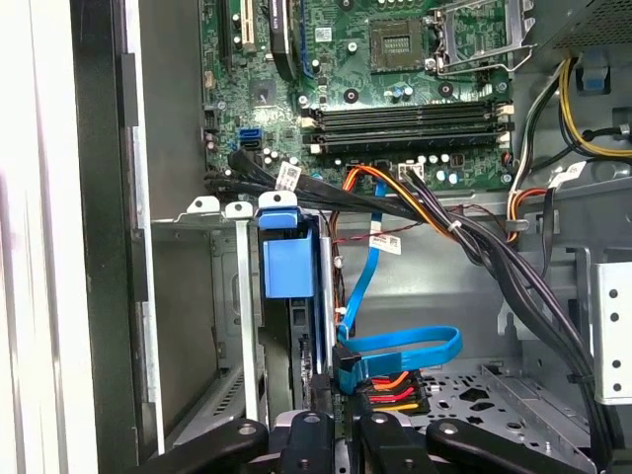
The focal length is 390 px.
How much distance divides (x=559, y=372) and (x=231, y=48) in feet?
1.145

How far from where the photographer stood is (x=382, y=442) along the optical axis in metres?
0.099

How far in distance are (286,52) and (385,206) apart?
12.0 cm

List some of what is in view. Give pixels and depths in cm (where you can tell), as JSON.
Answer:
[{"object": "blue cable", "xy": [415, 339]}, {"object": "metal cage", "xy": [193, 297], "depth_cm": 28.2}]

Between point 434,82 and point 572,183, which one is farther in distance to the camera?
point 434,82

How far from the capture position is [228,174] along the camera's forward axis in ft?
1.020

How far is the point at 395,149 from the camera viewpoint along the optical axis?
1.022 feet

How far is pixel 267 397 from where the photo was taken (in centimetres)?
18.5

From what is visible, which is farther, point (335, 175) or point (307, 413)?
point (335, 175)

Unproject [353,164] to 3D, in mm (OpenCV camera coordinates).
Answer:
(29, -59, 298)

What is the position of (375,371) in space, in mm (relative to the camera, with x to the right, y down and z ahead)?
(26, 55, 167)

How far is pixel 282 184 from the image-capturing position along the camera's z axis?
25.4 cm

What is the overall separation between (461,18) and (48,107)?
0.366 meters

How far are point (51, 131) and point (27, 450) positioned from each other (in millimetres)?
293

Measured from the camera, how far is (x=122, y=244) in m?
0.166

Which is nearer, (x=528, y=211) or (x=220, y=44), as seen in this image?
(x=528, y=211)

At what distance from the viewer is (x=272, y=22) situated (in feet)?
0.821

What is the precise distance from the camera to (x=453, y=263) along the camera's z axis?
332mm
